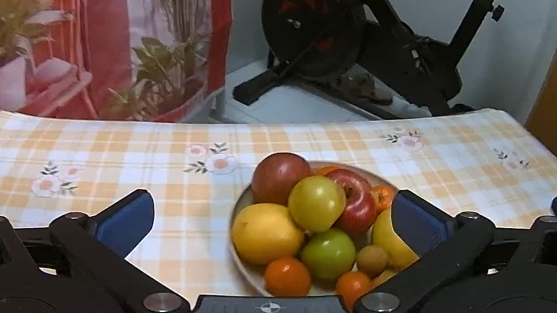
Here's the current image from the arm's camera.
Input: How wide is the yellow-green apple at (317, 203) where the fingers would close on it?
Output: Approx. 1.7 inches.
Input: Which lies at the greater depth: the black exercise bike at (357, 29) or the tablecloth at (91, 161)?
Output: The black exercise bike.
